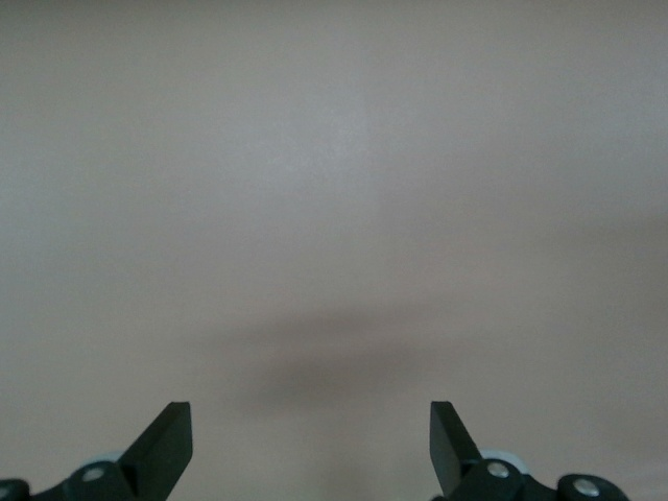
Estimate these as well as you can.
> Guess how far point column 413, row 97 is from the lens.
23.0 inches.
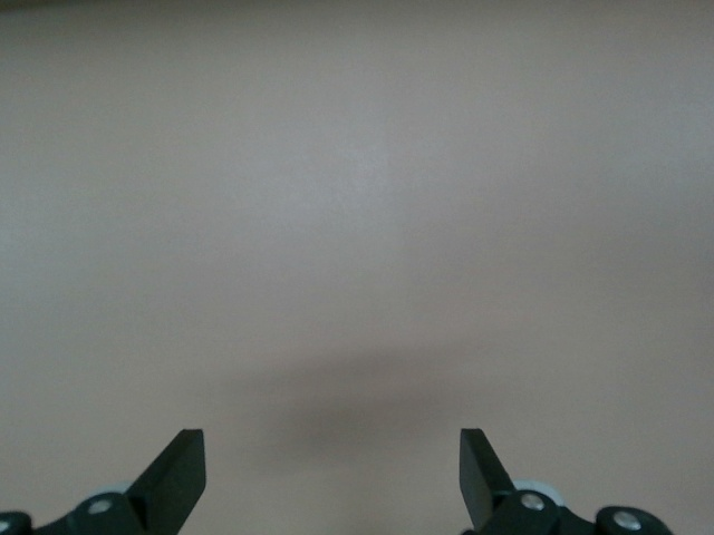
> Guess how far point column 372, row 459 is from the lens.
24.2 inches.
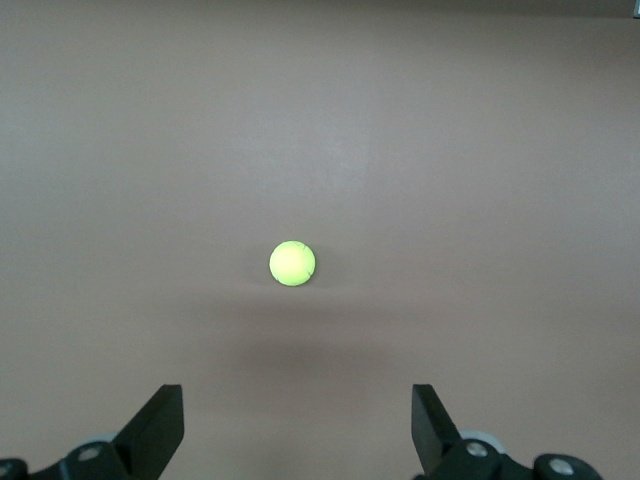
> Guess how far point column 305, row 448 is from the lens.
24.5 inches.
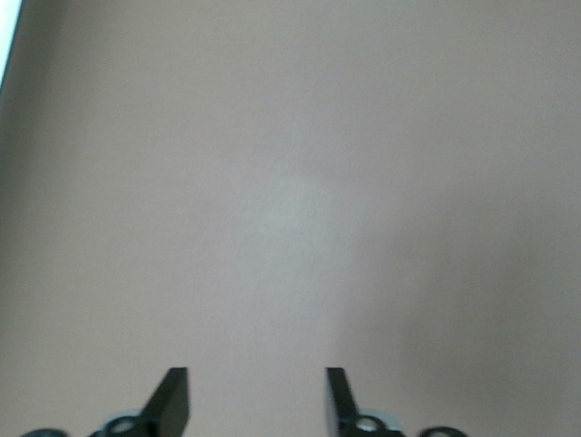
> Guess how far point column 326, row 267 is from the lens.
16.4 inches.
